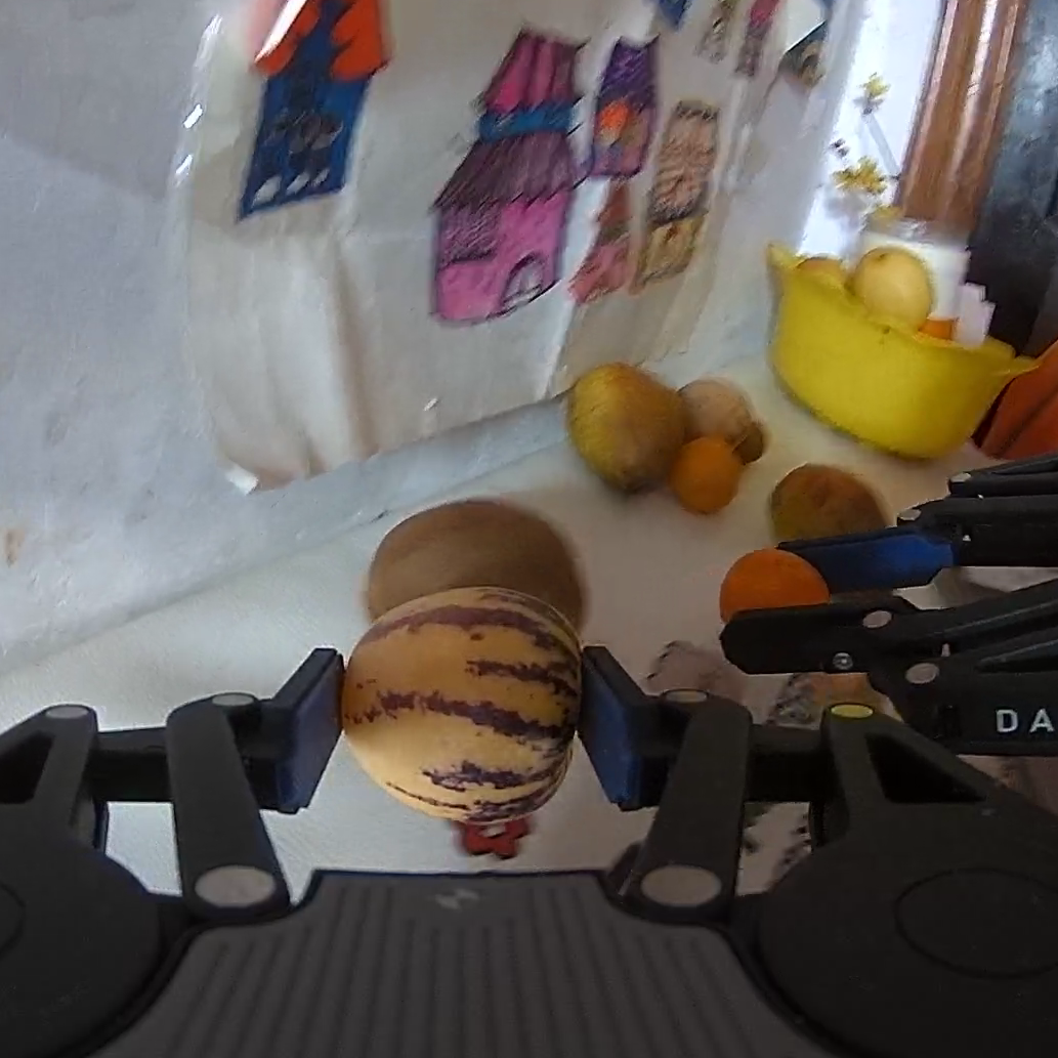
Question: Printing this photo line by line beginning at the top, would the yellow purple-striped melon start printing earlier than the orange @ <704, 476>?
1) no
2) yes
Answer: 1

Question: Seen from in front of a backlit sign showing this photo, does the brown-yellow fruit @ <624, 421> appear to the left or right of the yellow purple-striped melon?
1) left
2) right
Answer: 2

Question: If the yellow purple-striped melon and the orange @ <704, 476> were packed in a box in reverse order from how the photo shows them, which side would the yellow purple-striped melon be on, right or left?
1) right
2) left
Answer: 1

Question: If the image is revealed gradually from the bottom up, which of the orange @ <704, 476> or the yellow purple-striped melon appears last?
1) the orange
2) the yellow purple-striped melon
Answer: 1

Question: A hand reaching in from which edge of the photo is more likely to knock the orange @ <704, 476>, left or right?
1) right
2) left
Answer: 1

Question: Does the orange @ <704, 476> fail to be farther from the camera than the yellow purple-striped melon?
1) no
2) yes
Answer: 1

